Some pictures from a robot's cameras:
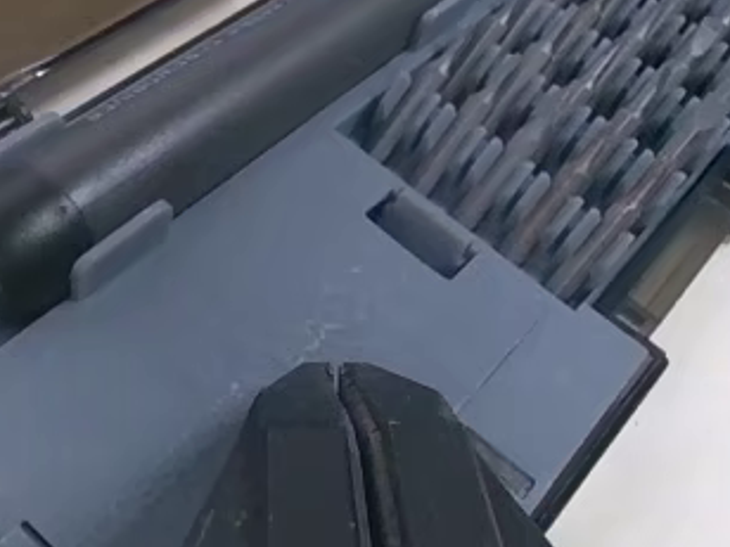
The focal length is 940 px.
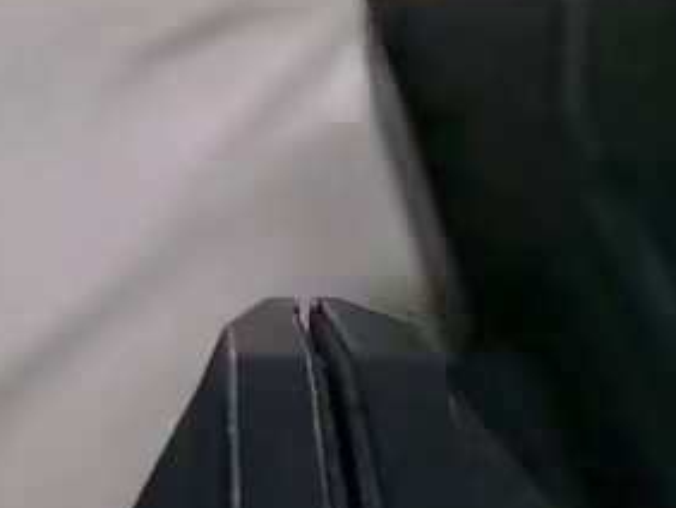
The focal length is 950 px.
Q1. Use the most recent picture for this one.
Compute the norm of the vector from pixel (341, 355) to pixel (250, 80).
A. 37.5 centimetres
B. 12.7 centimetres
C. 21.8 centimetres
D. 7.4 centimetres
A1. B

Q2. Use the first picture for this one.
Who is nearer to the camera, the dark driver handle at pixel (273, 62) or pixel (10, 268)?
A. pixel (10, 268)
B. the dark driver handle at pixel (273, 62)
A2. A

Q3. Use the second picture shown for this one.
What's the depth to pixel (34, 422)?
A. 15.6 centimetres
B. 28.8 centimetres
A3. A

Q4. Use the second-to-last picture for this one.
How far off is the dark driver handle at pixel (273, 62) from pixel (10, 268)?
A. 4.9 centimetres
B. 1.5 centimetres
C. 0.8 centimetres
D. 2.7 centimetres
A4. A

